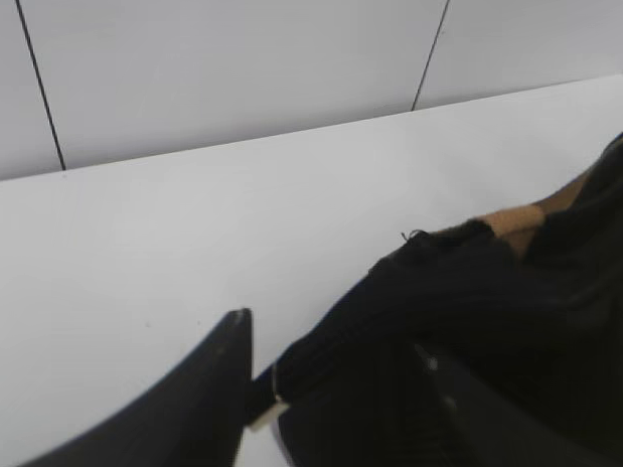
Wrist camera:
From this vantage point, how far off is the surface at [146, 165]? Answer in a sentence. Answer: The surface at [146, 165] is at a depth of 474 mm.
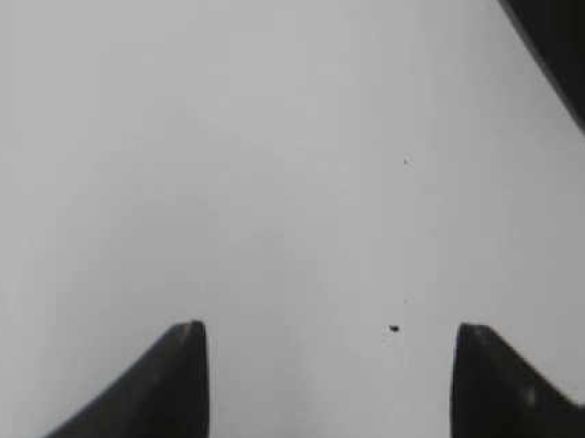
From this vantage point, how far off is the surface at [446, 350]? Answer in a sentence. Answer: The surface at [446, 350] is at a depth of 304 mm.
